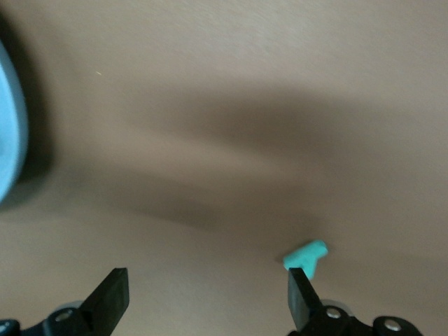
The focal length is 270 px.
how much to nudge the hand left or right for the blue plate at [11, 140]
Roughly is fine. 14 cm to the left
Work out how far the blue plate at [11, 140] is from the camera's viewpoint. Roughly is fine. 19 cm
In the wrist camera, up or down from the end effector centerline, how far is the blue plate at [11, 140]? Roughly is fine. 8 cm up
